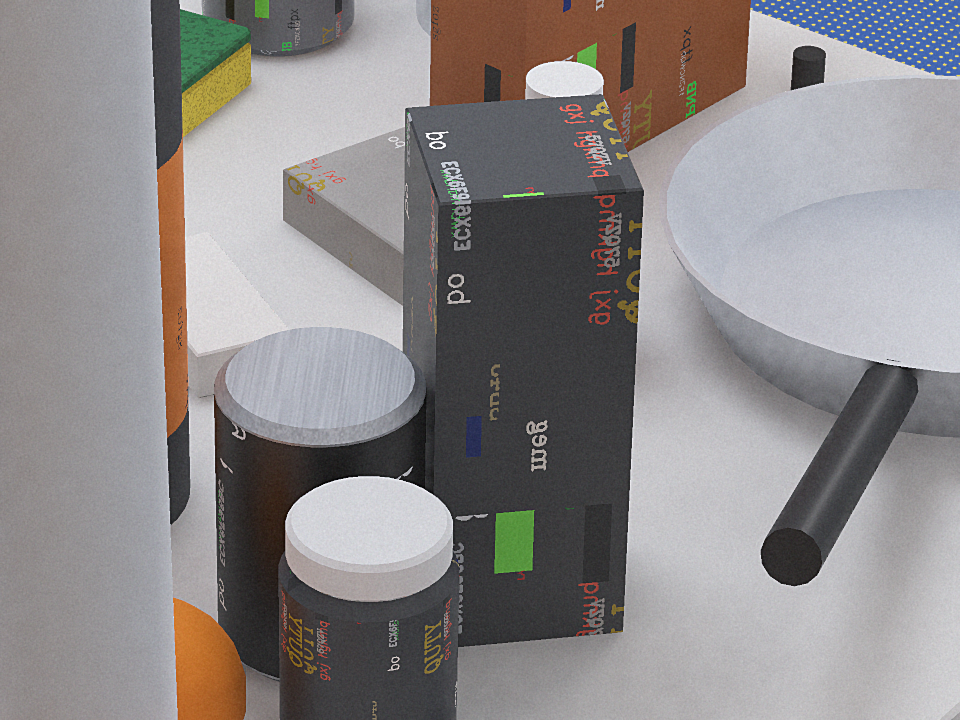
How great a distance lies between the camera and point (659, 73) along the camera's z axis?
1.772 metres

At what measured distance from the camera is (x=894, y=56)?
3.225 m

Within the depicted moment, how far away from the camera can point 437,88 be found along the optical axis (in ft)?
5.691

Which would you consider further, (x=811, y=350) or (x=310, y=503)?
(x=811, y=350)

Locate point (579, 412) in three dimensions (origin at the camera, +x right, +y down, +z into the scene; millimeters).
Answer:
(35, 18, 1420)

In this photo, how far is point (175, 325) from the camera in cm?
148.8

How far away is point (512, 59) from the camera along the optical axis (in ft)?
5.564

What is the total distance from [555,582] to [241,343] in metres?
0.205

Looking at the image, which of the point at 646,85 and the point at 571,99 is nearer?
the point at 571,99

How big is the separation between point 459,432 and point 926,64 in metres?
1.853

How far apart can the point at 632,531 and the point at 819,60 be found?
357mm

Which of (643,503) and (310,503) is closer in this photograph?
(310,503)

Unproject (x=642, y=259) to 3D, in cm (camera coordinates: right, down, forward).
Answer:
(6.8, -4.2, 170.0)

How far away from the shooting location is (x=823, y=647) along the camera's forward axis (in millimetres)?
1471

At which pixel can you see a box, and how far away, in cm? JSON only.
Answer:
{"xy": [526, 354], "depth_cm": 140.3}

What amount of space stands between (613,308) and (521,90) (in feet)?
1.038

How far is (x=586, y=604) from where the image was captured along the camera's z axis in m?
1.465

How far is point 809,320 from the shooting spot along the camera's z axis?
165.4cm
